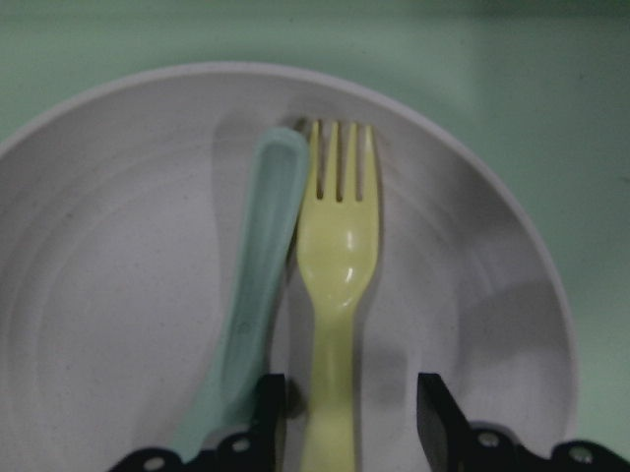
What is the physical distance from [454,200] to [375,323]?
0.048m

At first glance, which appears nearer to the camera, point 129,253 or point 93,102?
point 93,102

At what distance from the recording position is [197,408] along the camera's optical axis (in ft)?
0.511

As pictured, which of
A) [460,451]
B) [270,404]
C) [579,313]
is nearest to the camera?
[460,451]

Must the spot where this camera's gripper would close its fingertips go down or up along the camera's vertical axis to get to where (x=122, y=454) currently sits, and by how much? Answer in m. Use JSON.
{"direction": "down", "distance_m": 0.019}

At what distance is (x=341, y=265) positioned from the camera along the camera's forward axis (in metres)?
0.140

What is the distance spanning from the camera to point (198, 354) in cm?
15.4

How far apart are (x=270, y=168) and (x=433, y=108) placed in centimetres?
5.6

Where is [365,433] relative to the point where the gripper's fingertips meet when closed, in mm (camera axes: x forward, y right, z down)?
(1, 5, 12)

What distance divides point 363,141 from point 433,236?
0.039 meters

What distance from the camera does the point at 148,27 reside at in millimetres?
137

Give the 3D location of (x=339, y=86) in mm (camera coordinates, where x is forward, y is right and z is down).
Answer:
(126, 6, -42)

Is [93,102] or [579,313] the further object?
[579,313]

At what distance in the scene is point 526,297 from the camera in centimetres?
14.7

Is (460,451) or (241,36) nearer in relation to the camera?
(460,451)

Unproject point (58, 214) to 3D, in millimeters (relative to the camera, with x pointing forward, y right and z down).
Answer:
(140, -79, -7)

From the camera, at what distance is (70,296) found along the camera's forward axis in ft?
0.487

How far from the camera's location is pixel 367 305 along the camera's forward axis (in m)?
0.153

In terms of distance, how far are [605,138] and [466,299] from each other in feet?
0.229

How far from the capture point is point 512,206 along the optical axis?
0.133 meters

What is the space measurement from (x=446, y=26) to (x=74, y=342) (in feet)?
0.516

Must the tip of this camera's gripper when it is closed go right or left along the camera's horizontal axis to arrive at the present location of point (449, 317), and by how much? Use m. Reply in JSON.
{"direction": "right", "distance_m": 0.033}

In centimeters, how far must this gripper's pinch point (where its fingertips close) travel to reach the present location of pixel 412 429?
2.5

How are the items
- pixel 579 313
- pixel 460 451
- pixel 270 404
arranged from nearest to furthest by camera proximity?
pixel 460 451
pixel 270 404
pixel 579 313

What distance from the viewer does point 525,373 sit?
0.515 feet

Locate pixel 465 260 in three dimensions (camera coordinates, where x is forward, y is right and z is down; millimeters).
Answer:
(148, 48, 7)
